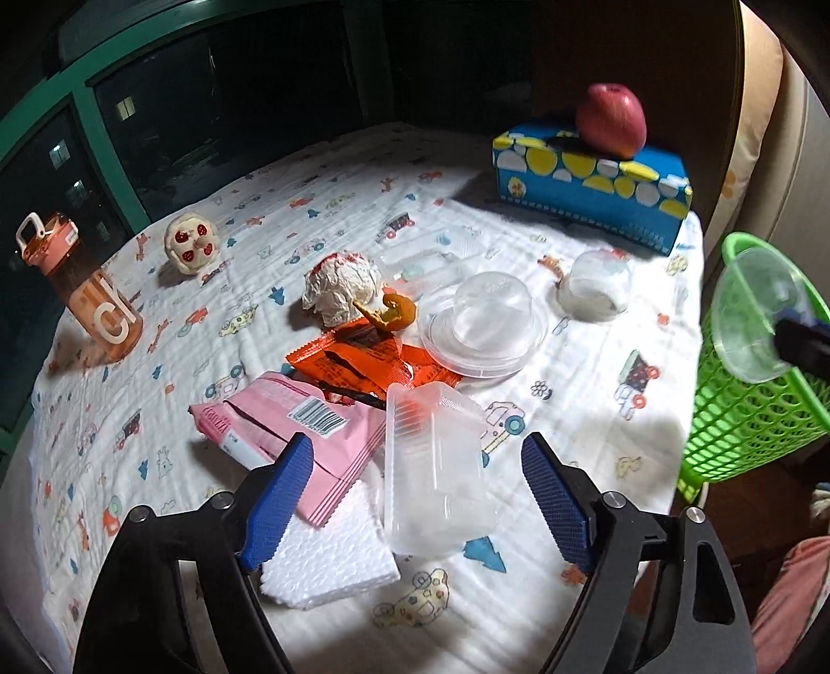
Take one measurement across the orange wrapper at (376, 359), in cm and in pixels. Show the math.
Actual size ≈ 10.7 cm
Edges: (311, 341), (458, 382)
Size in pixels = √((458 − 311)² + (382 − 341)²) = 153 px
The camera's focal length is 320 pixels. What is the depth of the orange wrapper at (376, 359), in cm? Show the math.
Depth = focal length × actual size ÷ size in pixels = 320 × 10.7 ÷ 153 = 22.4 cm
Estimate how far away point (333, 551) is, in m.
0.114
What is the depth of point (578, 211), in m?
0.292
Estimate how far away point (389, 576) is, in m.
0.107
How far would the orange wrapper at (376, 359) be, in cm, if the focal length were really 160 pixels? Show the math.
Depth = focal length × actual size ÷ size in pixels = 160 × 10.7 ÷ 153 = 11.2 cm
